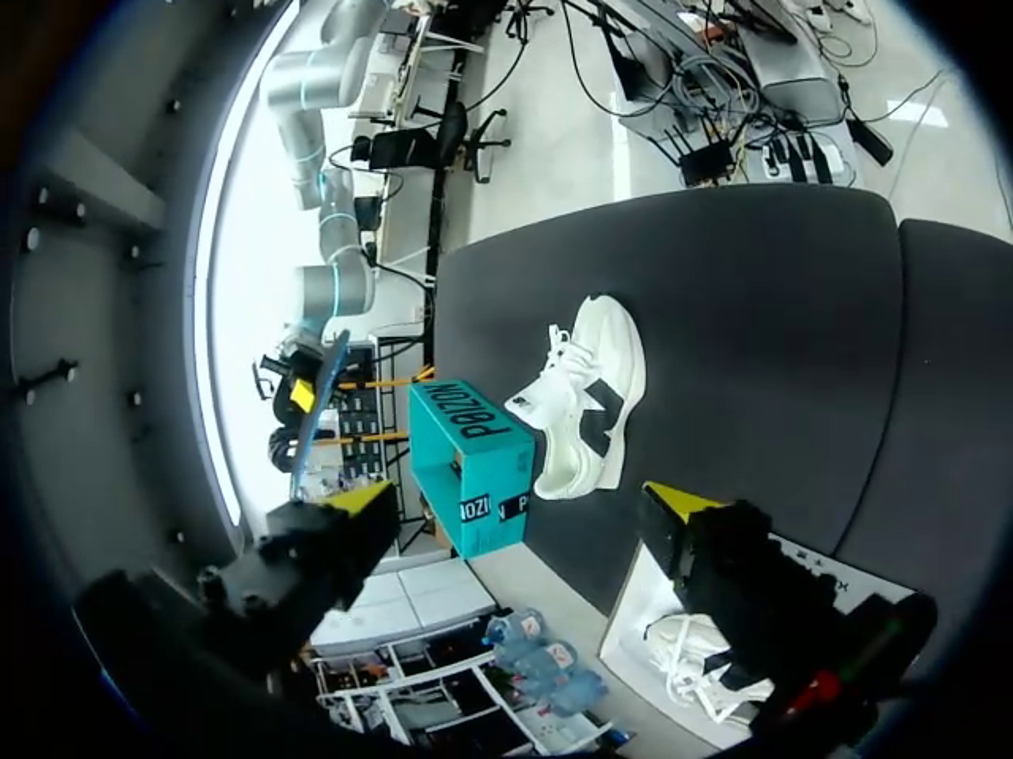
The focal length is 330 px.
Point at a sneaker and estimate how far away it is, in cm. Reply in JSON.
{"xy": [586, 394], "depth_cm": 41.5}
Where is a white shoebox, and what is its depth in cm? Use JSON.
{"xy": [649, 600], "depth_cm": 38.7}
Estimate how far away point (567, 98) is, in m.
1.48
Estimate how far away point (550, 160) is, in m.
1.69
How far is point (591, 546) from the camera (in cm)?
52.0
